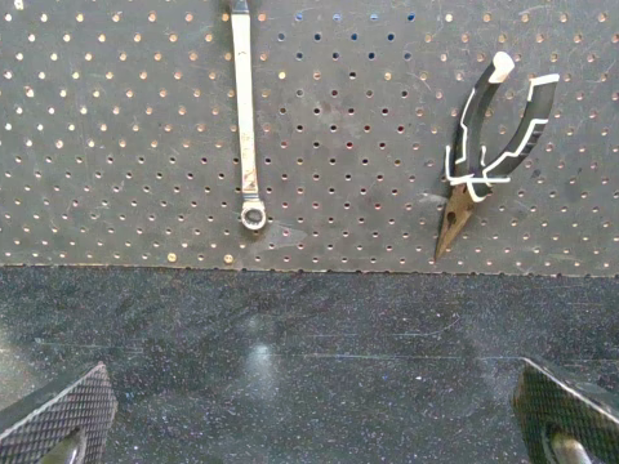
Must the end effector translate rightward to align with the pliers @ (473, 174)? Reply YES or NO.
YES
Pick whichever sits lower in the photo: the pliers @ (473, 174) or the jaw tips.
the jaw tips
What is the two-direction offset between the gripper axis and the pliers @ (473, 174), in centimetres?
right by 12 cm and down by 3 cm
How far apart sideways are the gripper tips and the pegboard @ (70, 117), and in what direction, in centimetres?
left by 20 cm
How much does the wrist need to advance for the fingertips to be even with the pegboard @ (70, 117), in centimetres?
roughly 25 cm
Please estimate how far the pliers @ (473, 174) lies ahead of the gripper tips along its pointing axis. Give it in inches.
roughly 10 in
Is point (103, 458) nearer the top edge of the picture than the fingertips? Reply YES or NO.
NO
